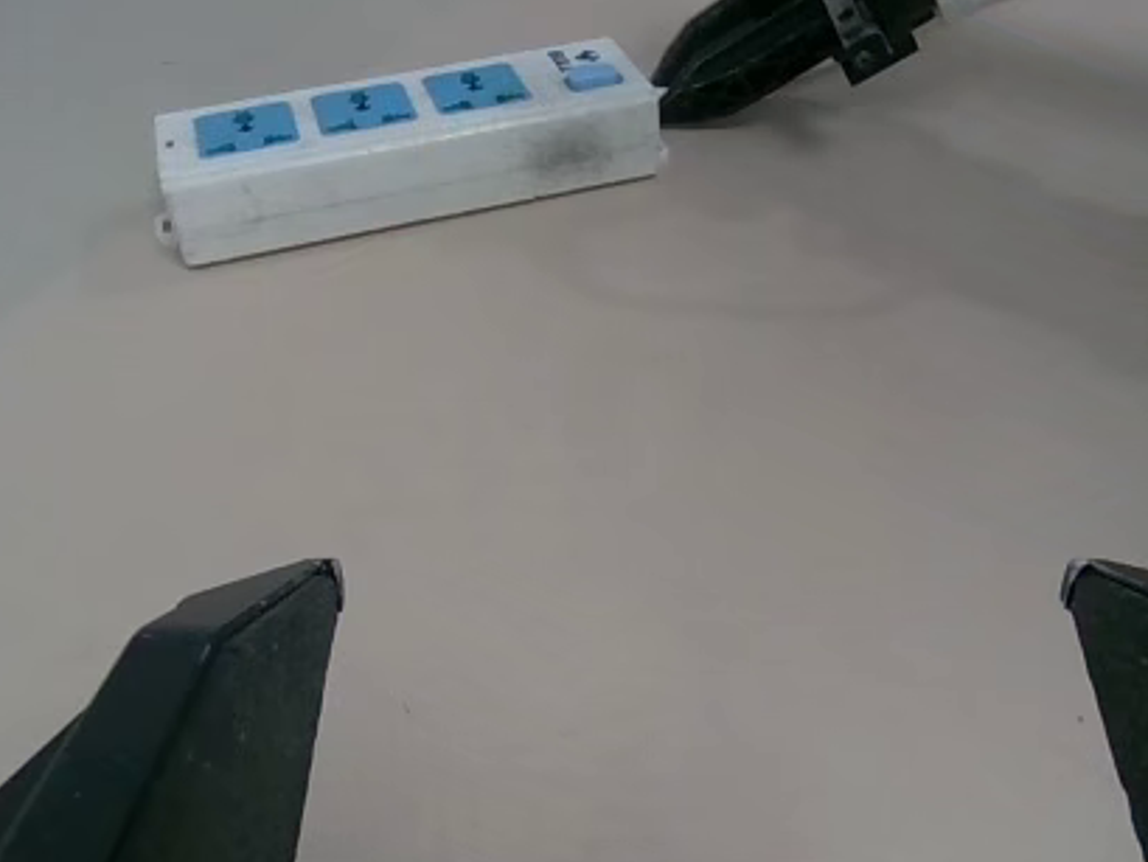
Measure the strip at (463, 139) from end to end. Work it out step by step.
Physical size ≈ 16.8 cm
Edge pixels: (160, 194), (657, 104)
Size in pixels = √((657 - 160)² + (194 - 104)²) = 505 px
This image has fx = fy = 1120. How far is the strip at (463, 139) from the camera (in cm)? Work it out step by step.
Distance from the camera = focal length · physical size / size in pixels = 1120 · 16.8 / 505 = 37.3 cm
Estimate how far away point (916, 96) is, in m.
0.438
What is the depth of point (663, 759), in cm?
23.5
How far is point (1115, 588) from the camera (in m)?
0.093
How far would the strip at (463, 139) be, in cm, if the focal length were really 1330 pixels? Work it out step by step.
Distance from the camera = focal length · physical size / size in pixels = 1330 · 16.8 / 505 = 44.2 cm
